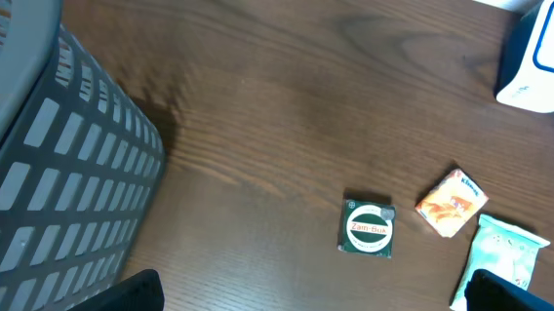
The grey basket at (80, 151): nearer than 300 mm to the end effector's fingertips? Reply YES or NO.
YES
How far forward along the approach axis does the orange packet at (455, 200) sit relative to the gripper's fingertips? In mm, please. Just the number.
269
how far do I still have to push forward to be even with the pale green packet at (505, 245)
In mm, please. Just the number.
242
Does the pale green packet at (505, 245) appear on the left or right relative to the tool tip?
right
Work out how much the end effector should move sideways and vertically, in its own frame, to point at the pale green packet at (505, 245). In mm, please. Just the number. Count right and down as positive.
(242, 176)
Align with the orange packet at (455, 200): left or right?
right
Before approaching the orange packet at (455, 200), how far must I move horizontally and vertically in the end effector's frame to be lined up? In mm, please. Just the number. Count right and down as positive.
(181, 128)
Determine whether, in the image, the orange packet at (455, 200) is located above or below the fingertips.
above
